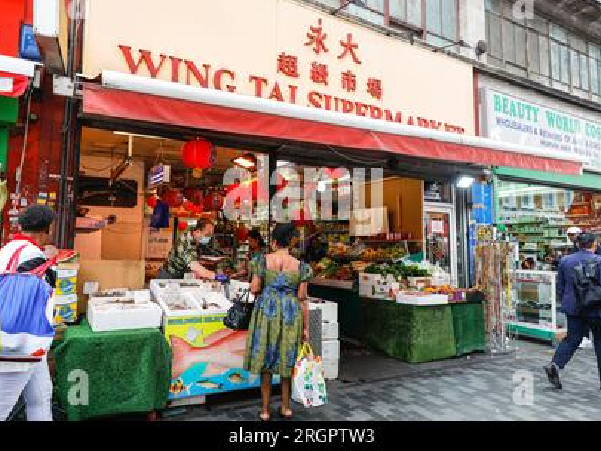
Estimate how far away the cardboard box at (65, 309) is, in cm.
440.2
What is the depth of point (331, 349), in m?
5.773
